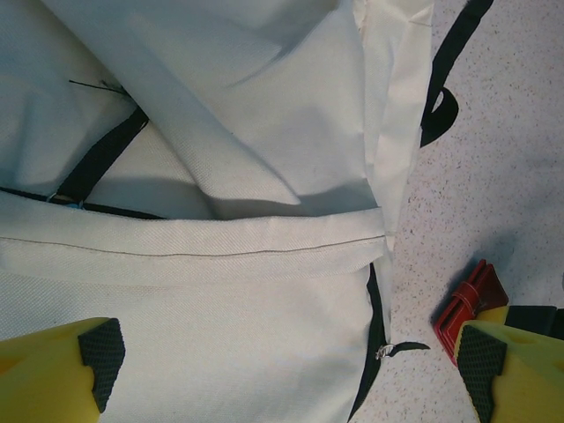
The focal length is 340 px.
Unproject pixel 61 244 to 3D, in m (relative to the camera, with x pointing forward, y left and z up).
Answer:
(0.133, 0.087, -0.013)

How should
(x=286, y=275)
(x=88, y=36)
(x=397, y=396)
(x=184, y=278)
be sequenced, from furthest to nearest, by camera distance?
(x=397, y=396) > (x=286, y=275) > (x=184, y=278) > (x=88, y=36)

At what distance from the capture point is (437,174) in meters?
0.363

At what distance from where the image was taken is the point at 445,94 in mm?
327

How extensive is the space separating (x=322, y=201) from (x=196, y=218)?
0.247ft

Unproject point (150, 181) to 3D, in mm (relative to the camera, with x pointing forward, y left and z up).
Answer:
(154, 59, 13)

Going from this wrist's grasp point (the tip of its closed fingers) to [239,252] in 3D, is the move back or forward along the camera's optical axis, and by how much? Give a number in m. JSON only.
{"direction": "forward", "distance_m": 0.073}

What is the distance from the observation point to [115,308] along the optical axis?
163 millimetres

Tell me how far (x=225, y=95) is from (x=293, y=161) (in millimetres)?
52

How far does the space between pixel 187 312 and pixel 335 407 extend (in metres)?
0.137

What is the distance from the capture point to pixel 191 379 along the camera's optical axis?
7.85 inches

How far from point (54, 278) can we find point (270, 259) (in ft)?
0.316

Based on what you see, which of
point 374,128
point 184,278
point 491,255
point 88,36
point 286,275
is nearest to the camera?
point 88,36

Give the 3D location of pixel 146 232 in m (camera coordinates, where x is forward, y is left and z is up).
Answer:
(0.139, 0.055, -0.009)

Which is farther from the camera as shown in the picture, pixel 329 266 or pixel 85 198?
pixel 329 266

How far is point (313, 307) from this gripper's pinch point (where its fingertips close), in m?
0.137

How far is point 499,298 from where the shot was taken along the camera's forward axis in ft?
1.293

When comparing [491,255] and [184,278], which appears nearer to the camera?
[184,278]

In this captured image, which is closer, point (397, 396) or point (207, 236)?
point (207, 236)

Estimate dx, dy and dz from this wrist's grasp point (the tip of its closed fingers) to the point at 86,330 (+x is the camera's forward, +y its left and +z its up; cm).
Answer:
(-1.3, 4.7, 0.6)

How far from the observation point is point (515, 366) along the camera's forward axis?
70mm

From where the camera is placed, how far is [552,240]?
484 millimetres

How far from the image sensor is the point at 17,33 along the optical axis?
132mm

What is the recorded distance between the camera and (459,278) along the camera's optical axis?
15.20 inches

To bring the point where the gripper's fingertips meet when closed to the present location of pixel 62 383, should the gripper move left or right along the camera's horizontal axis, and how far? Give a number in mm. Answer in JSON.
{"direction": "left", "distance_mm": 47}

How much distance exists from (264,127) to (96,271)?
4.04 inches

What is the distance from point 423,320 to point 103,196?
1.096ft
